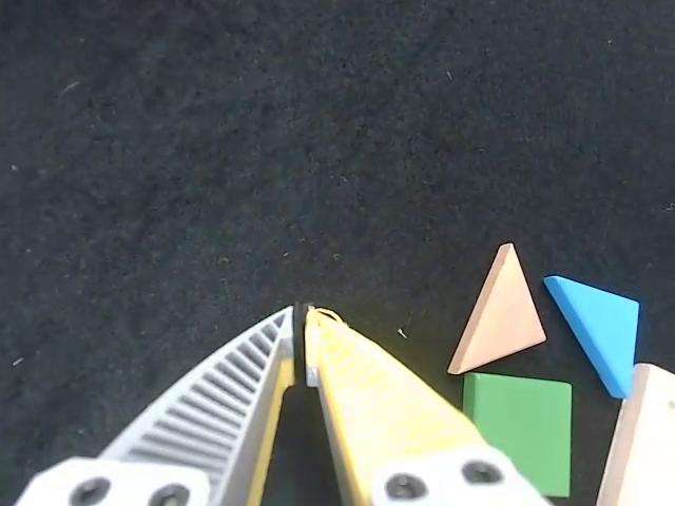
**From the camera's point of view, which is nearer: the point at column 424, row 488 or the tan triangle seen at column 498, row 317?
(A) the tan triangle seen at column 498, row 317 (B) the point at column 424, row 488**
B

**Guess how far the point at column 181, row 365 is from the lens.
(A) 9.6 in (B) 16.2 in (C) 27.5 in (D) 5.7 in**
D

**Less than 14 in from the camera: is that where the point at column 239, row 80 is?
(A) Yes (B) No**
A

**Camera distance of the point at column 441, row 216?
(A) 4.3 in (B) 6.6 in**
B

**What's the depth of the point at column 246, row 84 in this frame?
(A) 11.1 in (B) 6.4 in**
B

